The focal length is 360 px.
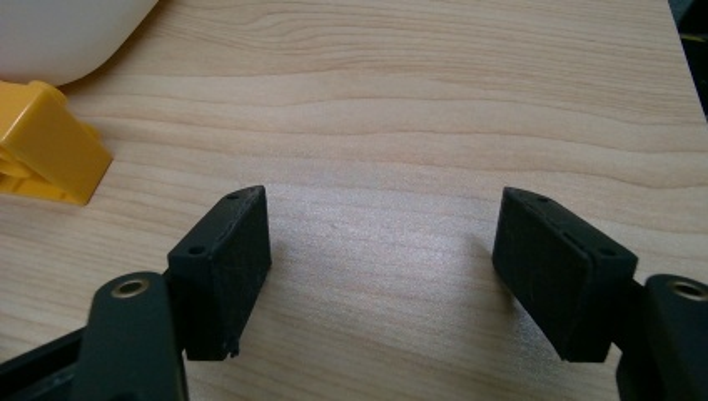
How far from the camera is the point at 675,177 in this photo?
4.79 inches

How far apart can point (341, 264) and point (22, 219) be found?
100 millimetres

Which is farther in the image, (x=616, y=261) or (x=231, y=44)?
(x=231, y=44)

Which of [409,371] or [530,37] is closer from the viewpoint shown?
[409,371]

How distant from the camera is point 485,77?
0.467ft

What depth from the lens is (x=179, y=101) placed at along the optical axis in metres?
0.135

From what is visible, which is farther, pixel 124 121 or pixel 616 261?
pixel 124 121

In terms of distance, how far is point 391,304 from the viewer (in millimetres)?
101

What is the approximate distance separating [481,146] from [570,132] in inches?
1.34

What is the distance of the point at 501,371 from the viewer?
9.3 cm

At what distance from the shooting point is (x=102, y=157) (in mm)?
117

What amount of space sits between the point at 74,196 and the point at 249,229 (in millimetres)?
68

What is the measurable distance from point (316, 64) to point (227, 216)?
3.51 inches

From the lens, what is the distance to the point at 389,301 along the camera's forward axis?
10.1 centimetres

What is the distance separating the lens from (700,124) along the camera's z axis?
0.436ft

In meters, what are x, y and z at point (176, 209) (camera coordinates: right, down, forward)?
(-0.055, 0.003, 0.113)

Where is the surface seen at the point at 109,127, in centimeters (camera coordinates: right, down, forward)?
(-8.7, -2.6, 12.9)
